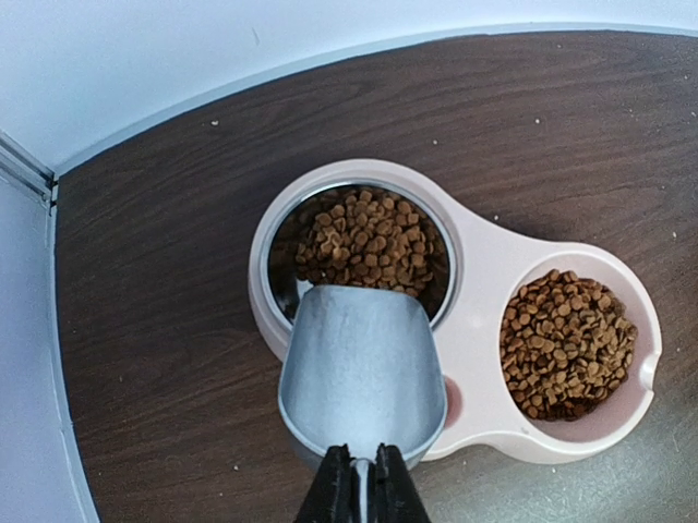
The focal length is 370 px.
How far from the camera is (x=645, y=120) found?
308mm

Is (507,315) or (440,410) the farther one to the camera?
(507,315)

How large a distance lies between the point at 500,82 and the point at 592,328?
260 millimetres

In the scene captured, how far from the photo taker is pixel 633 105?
1.034 ft

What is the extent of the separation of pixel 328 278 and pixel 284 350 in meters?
0.056

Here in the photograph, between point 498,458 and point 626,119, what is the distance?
0.371 m

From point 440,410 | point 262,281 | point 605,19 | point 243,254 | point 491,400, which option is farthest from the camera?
point 605,19

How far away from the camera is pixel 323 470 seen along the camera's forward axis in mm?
78

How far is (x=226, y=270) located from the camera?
0.271 meters

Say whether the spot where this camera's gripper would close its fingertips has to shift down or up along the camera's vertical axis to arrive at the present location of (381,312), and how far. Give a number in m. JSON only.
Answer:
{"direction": "up", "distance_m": 0.038}

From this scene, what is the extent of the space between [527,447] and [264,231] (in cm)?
21.1

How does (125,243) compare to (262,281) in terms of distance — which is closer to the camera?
(262,281)

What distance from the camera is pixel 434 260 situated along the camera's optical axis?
0.733ft

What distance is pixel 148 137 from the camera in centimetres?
31.7

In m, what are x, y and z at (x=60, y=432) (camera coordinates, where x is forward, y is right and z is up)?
(0.231, -0.266, -0.142)

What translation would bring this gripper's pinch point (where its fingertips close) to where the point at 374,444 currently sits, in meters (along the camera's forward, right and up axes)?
(0.004, 0.003, 0.004)

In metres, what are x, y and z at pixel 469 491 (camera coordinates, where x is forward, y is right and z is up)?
(0.217, 0.077, -0.153)

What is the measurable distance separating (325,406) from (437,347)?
0.108 metres

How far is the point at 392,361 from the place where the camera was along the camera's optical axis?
12.1 centimetres

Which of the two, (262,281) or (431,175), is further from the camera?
(431,175)

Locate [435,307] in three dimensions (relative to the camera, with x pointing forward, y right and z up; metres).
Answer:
(0.213, 0.045, -0.021)

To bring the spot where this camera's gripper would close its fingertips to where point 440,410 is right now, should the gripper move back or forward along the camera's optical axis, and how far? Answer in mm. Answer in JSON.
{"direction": "forward", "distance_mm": 19}

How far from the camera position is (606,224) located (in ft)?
0.892

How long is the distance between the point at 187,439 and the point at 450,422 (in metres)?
0.189

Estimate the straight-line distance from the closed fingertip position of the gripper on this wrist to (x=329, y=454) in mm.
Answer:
14

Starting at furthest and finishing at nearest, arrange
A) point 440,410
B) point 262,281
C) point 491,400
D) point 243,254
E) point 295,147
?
point 295,147, point 243,254, point 262,281, point 491,400, point 440,410

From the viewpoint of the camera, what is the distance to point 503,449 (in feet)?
0.696
